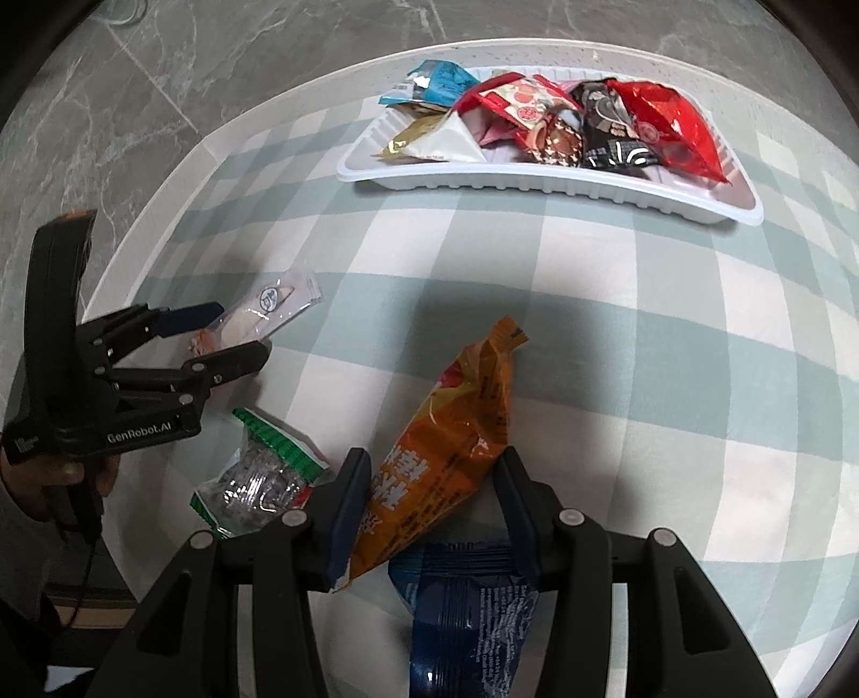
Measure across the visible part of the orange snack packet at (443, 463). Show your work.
True size ≈ 3.5 cm
Opposite edges: (400, 434), (479, 488)
Size in the image = √((479 - 400)² + (488 - 434)²) = 96 px
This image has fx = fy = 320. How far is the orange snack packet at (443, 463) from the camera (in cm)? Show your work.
Depth = focal length · true size / size in the image = 320 · 3.5 / 96 = 11.7 cm
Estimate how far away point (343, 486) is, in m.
0.09
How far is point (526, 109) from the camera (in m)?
0.15
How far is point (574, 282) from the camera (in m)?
0.15
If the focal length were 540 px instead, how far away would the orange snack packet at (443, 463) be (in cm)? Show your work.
Depth = focal length · true size / size in the image = 540 · 3.5 / 96 = 19.7 cm
